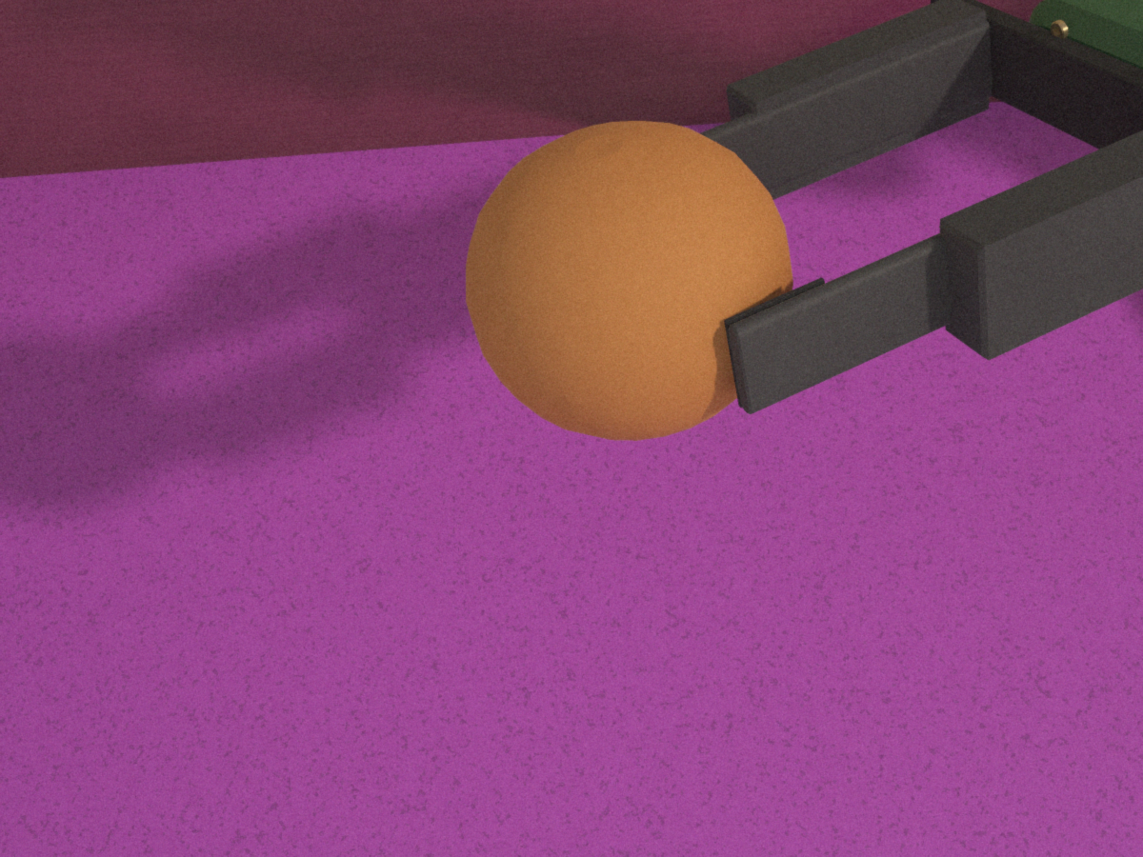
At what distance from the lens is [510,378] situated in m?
0.297

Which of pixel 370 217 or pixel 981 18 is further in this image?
pixel 370 217

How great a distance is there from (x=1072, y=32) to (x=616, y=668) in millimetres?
280

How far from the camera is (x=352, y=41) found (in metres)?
0.591

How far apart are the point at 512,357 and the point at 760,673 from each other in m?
0.269

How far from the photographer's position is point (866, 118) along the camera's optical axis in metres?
0.358

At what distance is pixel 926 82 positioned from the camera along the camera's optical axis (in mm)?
360

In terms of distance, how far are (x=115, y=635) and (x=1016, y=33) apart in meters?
0.379

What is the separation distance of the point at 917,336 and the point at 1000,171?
37.9 centimetres

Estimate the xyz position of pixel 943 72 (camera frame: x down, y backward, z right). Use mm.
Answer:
(-90, -361, 95)

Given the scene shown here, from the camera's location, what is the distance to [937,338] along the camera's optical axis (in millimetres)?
597

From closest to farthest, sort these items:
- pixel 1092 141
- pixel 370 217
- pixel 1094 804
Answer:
pixel 1092 141 < pixel 1094 804 < pixel 370 217

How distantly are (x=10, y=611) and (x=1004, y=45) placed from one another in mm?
405

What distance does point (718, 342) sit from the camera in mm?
282

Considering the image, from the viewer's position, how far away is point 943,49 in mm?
357

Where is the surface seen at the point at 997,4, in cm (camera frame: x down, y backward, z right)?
(-18.2, -60.7, 18.2)

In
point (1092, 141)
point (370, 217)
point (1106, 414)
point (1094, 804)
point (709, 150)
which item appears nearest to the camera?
point (709, 150)

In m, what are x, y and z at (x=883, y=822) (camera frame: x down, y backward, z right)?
(0.138, -0.497, 0.109)

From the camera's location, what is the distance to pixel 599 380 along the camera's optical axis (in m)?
0.282

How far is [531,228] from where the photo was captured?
0.281m

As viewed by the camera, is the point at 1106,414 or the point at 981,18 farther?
the point at 1106,414

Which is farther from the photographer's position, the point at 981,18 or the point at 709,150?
the point at 981,18

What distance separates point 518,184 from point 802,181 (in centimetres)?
9.9
